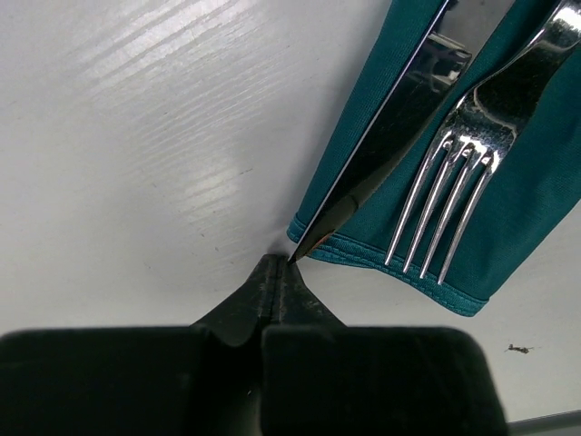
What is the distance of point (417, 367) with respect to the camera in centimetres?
3.2

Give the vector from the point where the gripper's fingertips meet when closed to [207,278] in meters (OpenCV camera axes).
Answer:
(-0.032, 0.008, 0.006)

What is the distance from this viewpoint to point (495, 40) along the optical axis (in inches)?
3.85

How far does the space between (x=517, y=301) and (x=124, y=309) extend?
18.1 cm

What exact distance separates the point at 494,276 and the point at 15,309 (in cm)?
20.9

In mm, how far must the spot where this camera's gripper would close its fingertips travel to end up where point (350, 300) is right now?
39

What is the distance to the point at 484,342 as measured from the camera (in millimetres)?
175

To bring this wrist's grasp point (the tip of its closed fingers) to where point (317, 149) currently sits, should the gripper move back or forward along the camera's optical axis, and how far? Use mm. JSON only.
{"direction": "back", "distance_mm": 27}

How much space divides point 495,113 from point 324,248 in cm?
6.9

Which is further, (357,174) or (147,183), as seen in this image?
(147,183)

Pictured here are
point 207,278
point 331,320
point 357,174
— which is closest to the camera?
point 331,320

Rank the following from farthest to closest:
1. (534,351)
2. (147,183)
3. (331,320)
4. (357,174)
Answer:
1. (534,351)
2. (147,183)
3. (357,174)
4. (331,320)

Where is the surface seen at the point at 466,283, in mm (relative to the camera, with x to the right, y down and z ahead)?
(62, 22, 126)

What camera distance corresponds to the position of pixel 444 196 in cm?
11.9

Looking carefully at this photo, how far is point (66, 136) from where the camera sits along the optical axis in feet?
0.399

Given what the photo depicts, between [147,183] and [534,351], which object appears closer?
[147,183]

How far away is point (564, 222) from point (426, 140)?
7.1 centimetres

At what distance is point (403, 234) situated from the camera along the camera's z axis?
12.7cm

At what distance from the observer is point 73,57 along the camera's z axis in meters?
0.108

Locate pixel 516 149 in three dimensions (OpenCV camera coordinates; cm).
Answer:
(7.0, -2.3, 11.1)

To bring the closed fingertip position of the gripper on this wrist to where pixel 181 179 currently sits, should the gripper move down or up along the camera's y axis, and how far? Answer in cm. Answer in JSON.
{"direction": "up", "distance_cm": 3.2}

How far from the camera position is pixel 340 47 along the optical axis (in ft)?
0.345

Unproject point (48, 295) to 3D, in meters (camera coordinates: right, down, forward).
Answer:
(-0.113, 0.034, 0.163)

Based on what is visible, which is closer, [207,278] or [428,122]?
[428,122]

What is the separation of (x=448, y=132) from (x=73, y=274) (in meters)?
0.161

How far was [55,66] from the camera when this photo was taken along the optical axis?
0.359ft

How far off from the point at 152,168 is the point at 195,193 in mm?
17
